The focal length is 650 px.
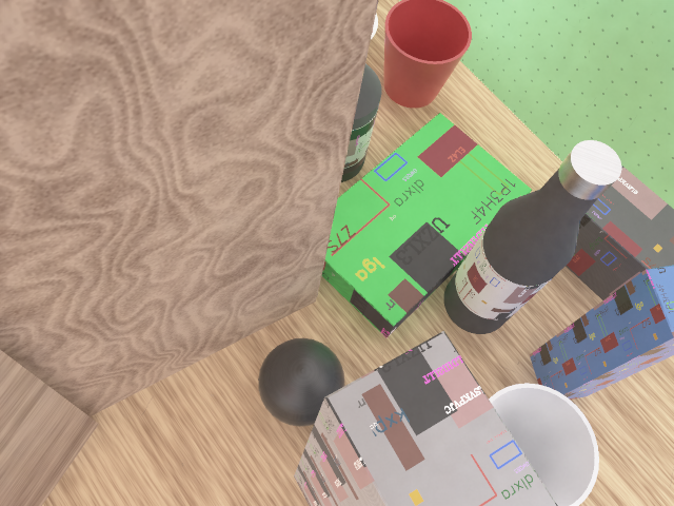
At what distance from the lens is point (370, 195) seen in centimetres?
57.3

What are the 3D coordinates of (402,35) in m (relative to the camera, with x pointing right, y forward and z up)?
(0.066, 0.644, 0.216)

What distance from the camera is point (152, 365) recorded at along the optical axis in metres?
0.479

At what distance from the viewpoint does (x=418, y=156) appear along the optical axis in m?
0.595

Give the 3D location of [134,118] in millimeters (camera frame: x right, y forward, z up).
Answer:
(-75, 238, 49)

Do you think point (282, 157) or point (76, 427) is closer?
point (282, 157)

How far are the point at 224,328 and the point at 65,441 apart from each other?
135 mm

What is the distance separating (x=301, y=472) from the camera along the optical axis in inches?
17.14

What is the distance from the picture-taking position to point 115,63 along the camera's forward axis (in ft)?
0.691

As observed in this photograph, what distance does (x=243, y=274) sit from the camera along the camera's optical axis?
0.423 metres

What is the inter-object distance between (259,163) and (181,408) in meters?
0.275

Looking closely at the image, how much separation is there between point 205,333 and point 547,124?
76.9 centimetres

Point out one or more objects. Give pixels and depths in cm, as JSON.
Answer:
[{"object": "ball", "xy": [299, 380], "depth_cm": 46.7}, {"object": "box", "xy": [414, 221], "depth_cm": 56.6}, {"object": "bottle", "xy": [529, 241], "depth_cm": 42.6}, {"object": "cup", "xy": [422, 40], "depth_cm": 65.4}]

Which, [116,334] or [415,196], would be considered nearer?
[116,334]

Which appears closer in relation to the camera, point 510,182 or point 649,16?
point 510,182

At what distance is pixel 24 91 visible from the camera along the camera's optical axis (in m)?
0.201

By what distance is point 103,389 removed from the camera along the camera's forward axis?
18.46 inches

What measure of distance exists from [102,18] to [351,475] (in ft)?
0.626
